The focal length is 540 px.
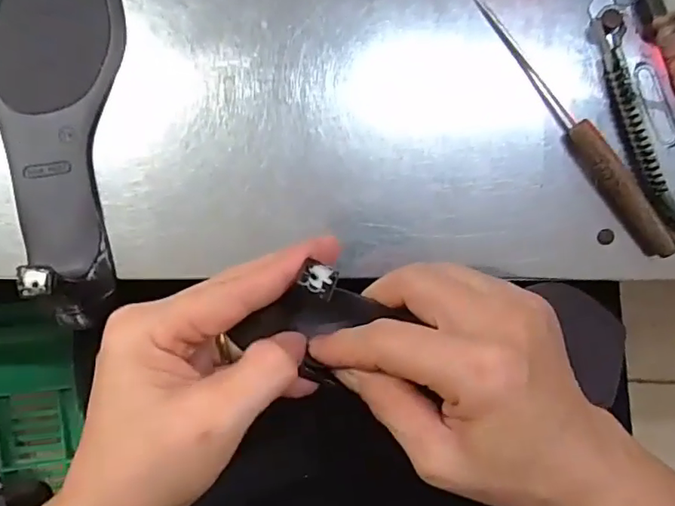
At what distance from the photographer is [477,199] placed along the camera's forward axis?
1.143 ft

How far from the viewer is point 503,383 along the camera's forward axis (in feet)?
0.637

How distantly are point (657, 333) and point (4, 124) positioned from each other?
4.103 feet

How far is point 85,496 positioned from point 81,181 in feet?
0.649

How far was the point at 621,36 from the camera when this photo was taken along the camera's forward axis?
336mm

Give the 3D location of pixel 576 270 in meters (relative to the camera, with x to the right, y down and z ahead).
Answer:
(0.161, 0.012, 0.356)

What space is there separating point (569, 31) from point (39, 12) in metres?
0.327

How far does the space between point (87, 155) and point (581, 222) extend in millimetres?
312

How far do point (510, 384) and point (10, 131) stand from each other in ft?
1.048

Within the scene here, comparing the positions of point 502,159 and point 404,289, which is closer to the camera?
point 404,289

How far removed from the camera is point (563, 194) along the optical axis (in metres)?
0.344

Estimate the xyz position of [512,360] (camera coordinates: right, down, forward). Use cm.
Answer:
(6.5, 4.0, 19.7)

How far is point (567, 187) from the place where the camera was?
13.49 inches

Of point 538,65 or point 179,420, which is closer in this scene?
point 179,420

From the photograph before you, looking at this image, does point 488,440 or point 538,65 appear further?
point 538,65

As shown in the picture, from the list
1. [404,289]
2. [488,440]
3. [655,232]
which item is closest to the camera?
[488,440]

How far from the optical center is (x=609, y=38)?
13.45 inches

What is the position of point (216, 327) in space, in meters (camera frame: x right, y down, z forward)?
(-0.049, 0.031, 0.227)

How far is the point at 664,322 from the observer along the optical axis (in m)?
1.152

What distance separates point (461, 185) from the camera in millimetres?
346

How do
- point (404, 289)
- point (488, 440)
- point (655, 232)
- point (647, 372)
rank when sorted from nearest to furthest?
point (488, 440) → point (404, 289) → point (655, 232) → point (647, 372)

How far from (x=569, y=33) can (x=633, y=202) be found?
4.60 inches

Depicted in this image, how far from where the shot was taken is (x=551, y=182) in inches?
13.57
